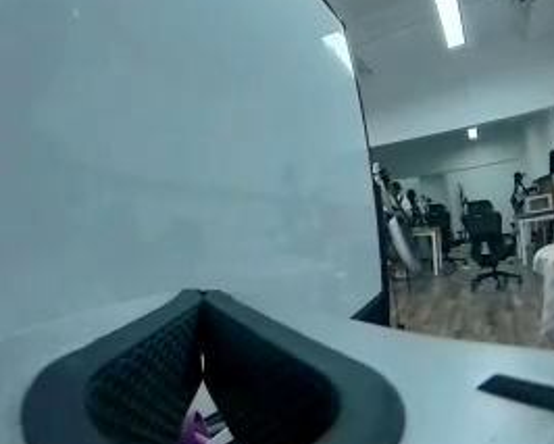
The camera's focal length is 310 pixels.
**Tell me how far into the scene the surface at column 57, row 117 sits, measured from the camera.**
19.7 centimetres

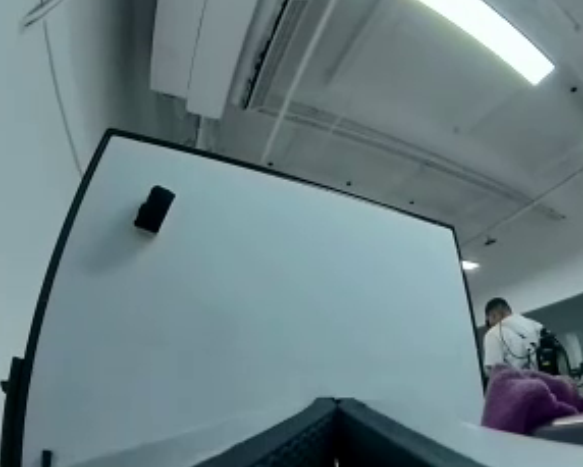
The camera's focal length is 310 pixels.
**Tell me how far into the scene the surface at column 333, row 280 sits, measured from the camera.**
77.3 centimetres

